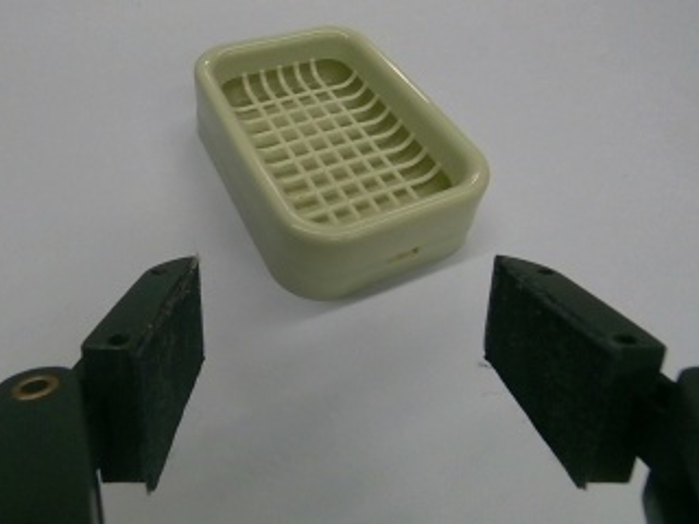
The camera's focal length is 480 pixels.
Before I do anything, I need to know how wide the pale green soap dish at pixel 354,171 is. Answer in millimeters. No need to be exact. Number only.
Answer: 89
